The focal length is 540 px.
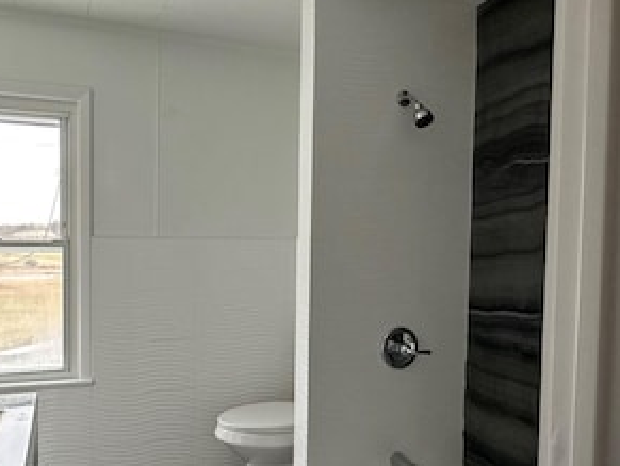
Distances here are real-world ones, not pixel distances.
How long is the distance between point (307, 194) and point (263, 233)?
0.81 meters

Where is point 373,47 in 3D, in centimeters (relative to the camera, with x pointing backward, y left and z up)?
(-224, -23, 72)

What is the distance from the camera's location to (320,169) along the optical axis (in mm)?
2120

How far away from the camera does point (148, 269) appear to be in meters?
2.61

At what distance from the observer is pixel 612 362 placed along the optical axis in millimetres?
545

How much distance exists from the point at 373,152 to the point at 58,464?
79.2 inches

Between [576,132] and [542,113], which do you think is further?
[542,113]

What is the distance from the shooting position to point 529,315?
2121 mm

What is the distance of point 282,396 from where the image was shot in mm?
2883

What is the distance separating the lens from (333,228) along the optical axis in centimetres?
214

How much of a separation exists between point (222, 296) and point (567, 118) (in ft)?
7.67

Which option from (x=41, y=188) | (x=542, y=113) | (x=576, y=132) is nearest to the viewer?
(x=576, y=132)

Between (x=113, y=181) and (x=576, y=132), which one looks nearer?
(x=576, y=132)

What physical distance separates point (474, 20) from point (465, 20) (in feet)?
0.14

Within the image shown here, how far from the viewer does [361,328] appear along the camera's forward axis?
7.17 ft

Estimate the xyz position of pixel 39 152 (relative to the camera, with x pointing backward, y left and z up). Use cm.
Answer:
(-249, 129, 38)

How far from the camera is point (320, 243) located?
212cm

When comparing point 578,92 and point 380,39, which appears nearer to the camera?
point 578,92

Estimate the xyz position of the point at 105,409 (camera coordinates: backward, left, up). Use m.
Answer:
(-2.49, 1.00, -0.86)

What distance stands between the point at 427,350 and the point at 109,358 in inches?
57.9

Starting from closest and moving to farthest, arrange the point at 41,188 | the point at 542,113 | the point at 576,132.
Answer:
the point at 576,132, the point at 542,113, the point at 41,188

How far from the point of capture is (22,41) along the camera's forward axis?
2.38 metres

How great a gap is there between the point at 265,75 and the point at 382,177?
40.8 inches
